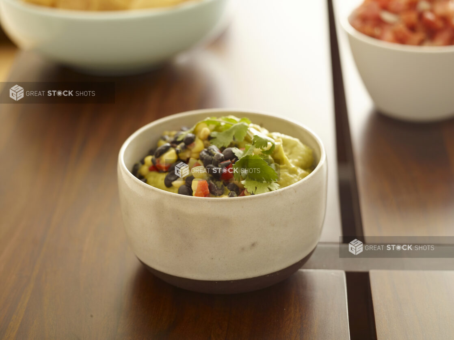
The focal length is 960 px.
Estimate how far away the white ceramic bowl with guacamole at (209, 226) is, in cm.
53.7
